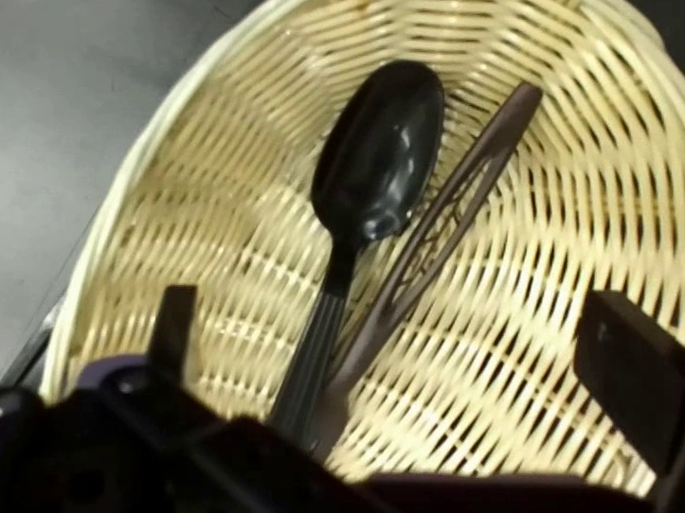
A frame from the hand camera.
measured depth of the spot at (412,428):
9 inches.
measured depth of the black spoon @ (380,147):
8 inches.
measured depth of the spot at (215,496):
3 inches.
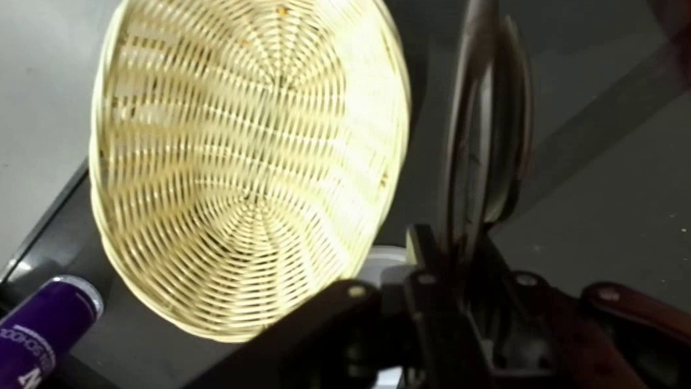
measured depth of the weaved basket @ (251,133):
12 inches.
measured depth of the spot at (210,197):
12 inches.
measured depth of the spot at (644,320):
4 inches.
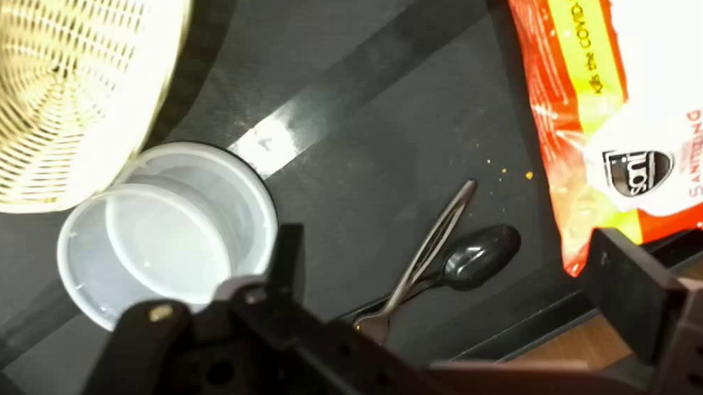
measured depth of the dark fork @ (420,266):
15 inches.
measured depth of the black spoon @ (483,256):
14 inches.
measured depth of the spot at (466,267):
14 inches.
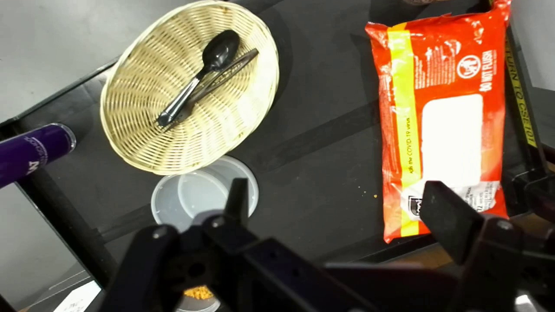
measured depth of the red wipes packet @ (446,130):
15 inches.
measured depth of the black spoon @ (221,50):
15 inches.
measured depth of the spot at (535,258):
4 inches.
